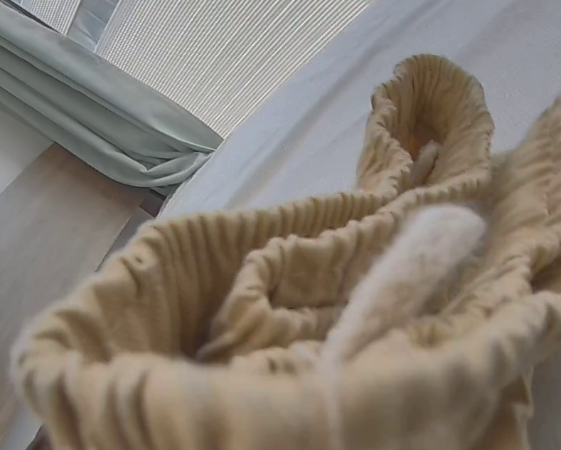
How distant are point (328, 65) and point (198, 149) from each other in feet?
2.197

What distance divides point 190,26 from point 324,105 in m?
0.850

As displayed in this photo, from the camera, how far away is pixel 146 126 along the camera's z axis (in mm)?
1164

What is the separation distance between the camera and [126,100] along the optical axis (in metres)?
1.121

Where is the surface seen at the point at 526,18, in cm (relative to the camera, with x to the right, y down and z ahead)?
(18.5, -16.4, 24.0)

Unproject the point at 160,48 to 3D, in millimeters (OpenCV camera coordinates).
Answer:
(-386, -596, 1161)

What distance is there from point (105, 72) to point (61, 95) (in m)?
0.161

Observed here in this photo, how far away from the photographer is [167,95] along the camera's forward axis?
49.37 inches

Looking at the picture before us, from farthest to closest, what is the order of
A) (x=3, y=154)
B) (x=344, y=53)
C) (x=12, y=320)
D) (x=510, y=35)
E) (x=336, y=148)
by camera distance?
(x=3, y=154), (x=12, y=320), (x=344, y=53), (x=336, y=148), (x=510, y=35)

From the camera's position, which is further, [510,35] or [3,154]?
[3,154]

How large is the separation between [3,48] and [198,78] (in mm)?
658

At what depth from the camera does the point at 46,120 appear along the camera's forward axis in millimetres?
1118

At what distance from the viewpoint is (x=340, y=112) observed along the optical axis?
41.9 centimetres

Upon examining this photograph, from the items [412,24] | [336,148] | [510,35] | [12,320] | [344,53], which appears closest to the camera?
[510,35]

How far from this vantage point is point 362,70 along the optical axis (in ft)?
1.520

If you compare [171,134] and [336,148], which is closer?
[336,148]

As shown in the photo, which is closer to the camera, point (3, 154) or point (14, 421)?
point (14, 421)

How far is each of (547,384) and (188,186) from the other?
112.1cm

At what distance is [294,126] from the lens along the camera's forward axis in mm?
512

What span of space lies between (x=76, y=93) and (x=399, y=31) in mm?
1036

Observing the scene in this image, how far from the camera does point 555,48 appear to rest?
19.3 centimetres

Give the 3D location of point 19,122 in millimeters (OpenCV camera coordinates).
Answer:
(-935, -411, 1165)

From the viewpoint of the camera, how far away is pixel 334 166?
0.334 metres
